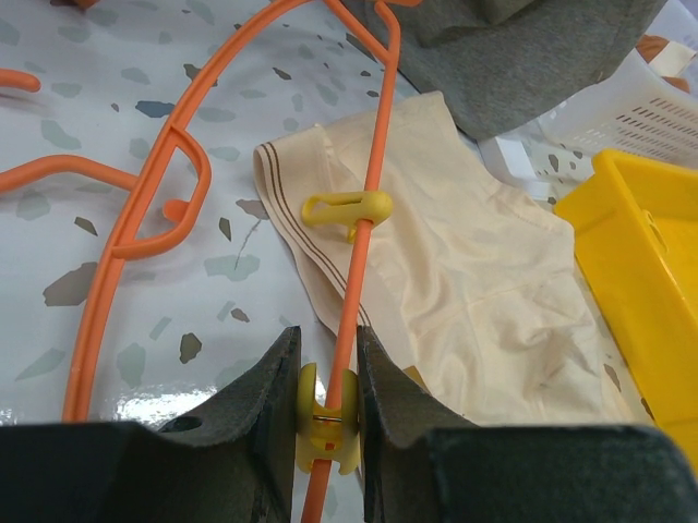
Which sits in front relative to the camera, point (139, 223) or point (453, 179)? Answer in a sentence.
Between point (139, 223) and point (453, 179), the one that comes first in depth is point (139, 223).
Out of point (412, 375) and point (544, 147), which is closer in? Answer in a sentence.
Between point (412, 375) and point (544, 147), the one closer to the camera is point (412, 375).
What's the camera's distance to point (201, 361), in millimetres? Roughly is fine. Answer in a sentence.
The camera is separated from point (201, 361) by 171 millimetres.
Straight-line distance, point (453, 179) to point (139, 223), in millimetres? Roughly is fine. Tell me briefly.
Straight-line distance, point (453, 179) to point (139, 223): 215 millimetres.
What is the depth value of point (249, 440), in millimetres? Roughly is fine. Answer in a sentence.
Point (249, 440) has a depth from the camera of 66 millimetres.
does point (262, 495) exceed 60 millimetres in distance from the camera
yes
